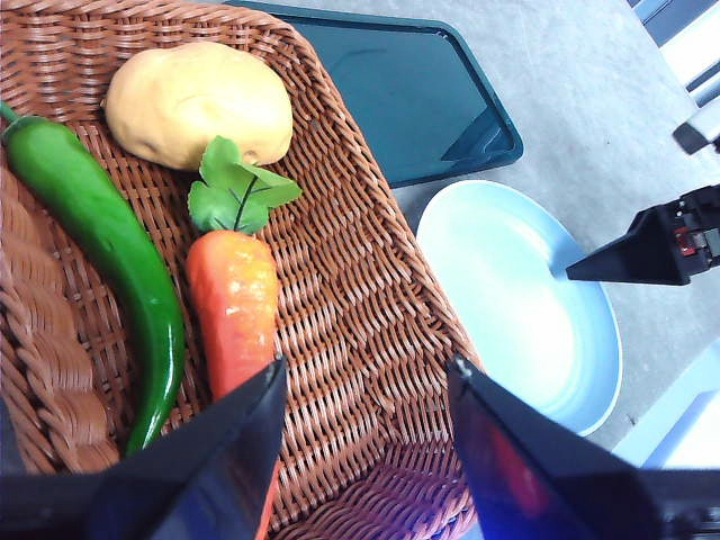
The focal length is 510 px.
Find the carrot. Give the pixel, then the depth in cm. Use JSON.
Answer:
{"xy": [234, 309], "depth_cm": 23.2}

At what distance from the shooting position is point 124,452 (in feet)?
0.674

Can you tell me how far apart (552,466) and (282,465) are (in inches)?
1.58

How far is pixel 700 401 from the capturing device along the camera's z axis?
1.612 feet

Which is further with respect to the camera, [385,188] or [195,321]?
[385,188]

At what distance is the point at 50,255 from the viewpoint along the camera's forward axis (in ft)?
0.745

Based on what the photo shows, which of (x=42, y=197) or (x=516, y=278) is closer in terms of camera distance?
(x=42, y=197)

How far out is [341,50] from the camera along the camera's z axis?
1.390ft

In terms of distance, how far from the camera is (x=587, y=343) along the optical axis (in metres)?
0.422

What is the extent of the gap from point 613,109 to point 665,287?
0.264 meters

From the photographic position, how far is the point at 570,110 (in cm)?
60.7

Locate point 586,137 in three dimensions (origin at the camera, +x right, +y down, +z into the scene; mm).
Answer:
(254, -156, 599)

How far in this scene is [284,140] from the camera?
0.277 m

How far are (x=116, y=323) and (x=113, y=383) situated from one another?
2.8cm

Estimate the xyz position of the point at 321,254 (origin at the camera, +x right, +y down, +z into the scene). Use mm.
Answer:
(-28, -10, 304)

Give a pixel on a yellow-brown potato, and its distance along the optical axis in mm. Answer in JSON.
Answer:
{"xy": [200, 104], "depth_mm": 242}

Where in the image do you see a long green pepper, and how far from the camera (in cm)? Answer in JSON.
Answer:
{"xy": [108, 246], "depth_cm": 22.0}

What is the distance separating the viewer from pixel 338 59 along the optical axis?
41.6 centimetres

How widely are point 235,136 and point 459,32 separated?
387 millimetres
